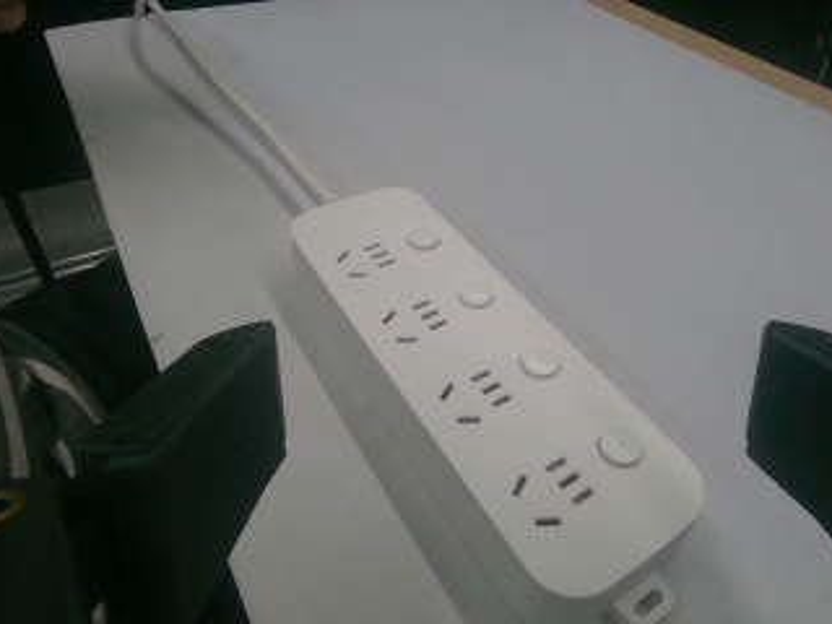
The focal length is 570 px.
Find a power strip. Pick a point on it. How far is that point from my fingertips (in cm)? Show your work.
Where the fingertips would meet: at (496, 344), depth ≈ 11.2 cm
Power strip: at (565, 487), depth ≈ 17.6 cm
Forward = object depth - fingertip depth = 17.6 - 11.2 = 6.4 cm
Right of the fingertips ≈ 2.7 cm
Down from the fingertips ≈ 4.8 cm
Total distance = √(forward² + right² + down²) = √(6.4² + 2.7² + 4.8²) = 8.4 cm
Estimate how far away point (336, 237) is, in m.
0.255
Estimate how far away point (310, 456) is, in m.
0.213
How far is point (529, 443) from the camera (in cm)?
18.6
